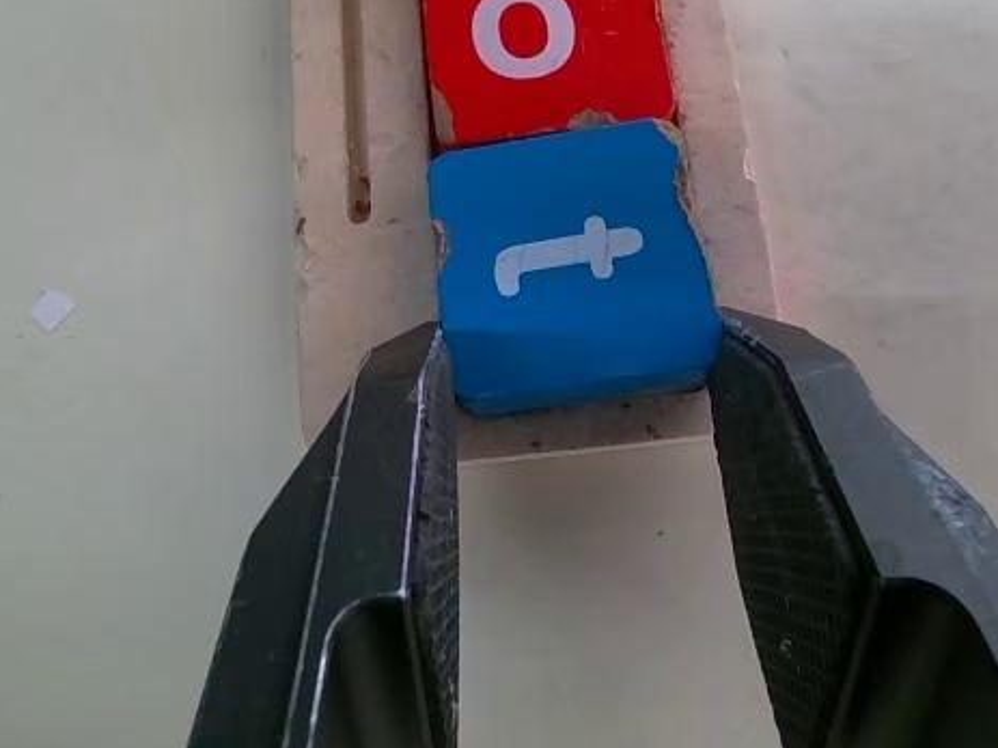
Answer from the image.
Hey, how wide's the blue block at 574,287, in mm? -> Approximately 30 millimeters
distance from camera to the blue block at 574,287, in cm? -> Approximately 9.7 centimeters
